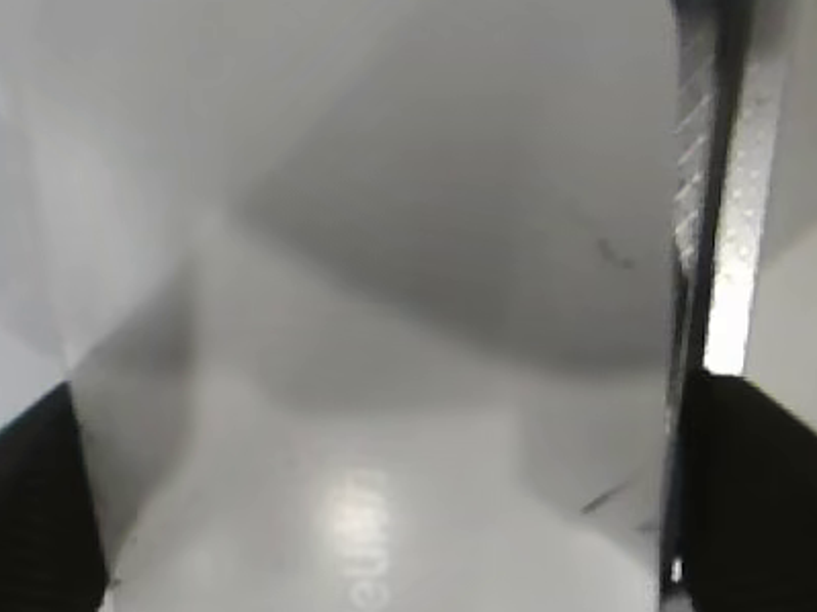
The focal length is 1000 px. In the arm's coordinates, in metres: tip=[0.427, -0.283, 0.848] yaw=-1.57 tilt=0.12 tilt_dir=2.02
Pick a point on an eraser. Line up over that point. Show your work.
Eraser: pixel (361, 332)
Spot straight below the gripper: (394, 441)
Gap right in the picture ≈ -0.002 m
Gap up in the picture ≈ 0.023 m
Picture right, in the arm's axes = (cos(yaw), sin(yaw)) = (cos(-1.57), sin(-1.57)) = (0.001, -1.000)
Picture up, in the arm's axes = (-sin(yaw), cos(yaw)) = (1.000, 0.001)
Move = gap right × picture right + gap up × picture up = -0.002 × (0.001, -1.000) + 0.023 × (1.000, 0.001) = (0.023, 0.002) m
Goal = tip + move = (0.427, -0.283) + (0.023, 0.002) = (0.450, -0.281) m
Distance to move = √(0.023² + 0.002²) = 0.023 m
Lined up before the move (within 0.02 m)? 0.023 ≥ 0.02, so no
